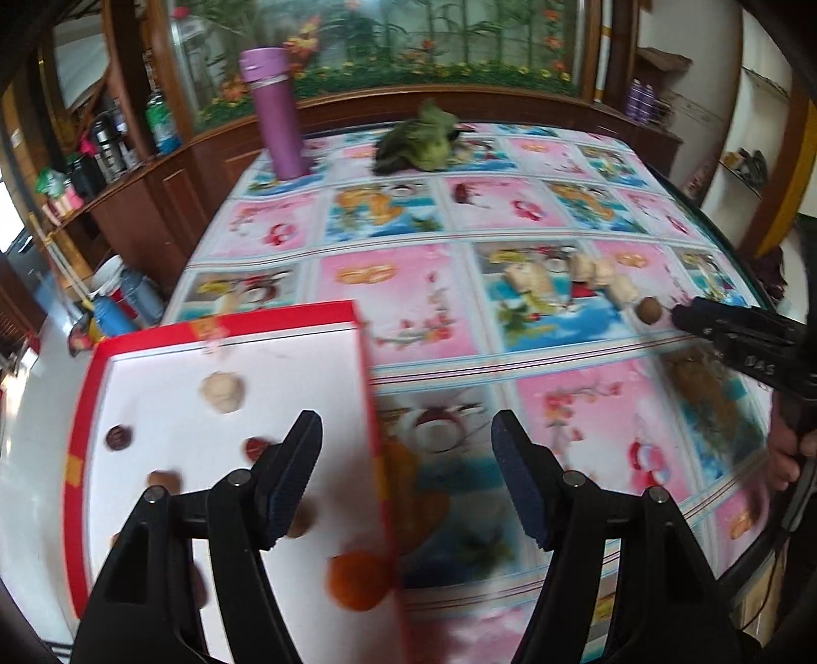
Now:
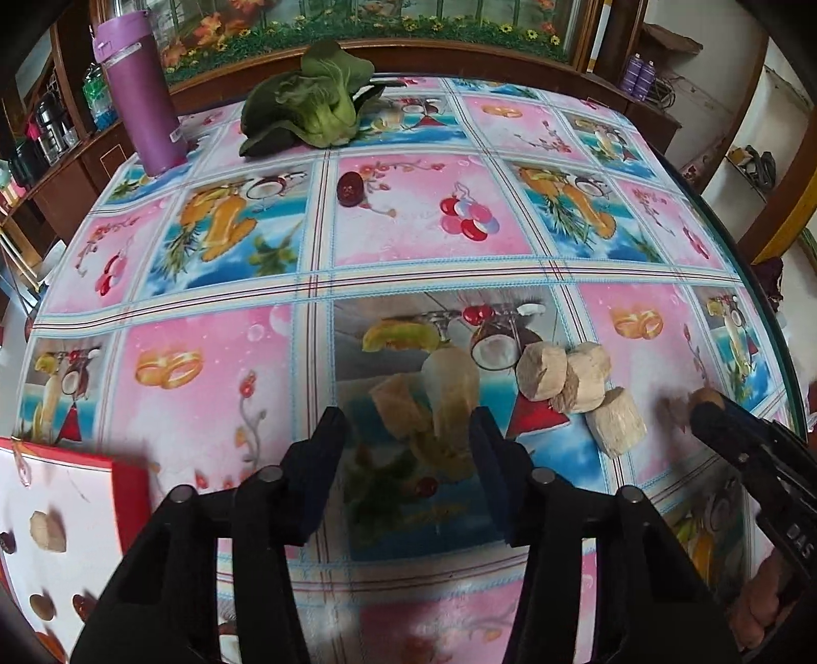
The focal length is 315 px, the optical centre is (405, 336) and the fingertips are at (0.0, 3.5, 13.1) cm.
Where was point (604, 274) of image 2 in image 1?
[608, 237]
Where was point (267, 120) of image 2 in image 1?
[395, 149]
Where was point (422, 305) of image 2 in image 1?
[516, 245]
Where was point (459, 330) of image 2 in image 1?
[536, 256]
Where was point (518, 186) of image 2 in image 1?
[552, 194]
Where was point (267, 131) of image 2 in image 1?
[396, 157]
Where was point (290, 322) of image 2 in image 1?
[450, 250]
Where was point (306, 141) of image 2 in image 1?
[417, 166]
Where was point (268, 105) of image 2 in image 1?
[399, 139]
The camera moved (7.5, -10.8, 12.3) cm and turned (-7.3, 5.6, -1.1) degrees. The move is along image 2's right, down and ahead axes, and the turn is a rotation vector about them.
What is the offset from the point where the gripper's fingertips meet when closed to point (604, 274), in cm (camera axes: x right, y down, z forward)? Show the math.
Same point in image 1: (608, 237)
Lens distortion: too large to triangulate
Depth ≈ 18.1 cm
Right of the camera ≈ 13.7 cm
Down from the camera ≈ -4.3 cm
From the fingertips = (right, down, depth) − fingertips = (13.7, -4.3, 18.1) − (0.0, 3.5, 13.1) = (13.7, -7.8, 5.0) cm
Between the fingers? no
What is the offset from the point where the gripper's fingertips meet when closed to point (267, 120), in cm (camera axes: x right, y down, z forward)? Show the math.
Same point in image 1: (395, 149)
Lens distortion: too large to triangulate
Depth ≈ 19.6 cm
Right of the camera ≈ -11.4 cm
Down from the camera ≈ -17.8 cm
From the fingertips = (right, down, depth) − fingertips = (-11.4, -17.8, 19.6) − (0.0, 3.5, 13.1) = (-11.4, -21.3, 6.5) cm
Between the fingers? no
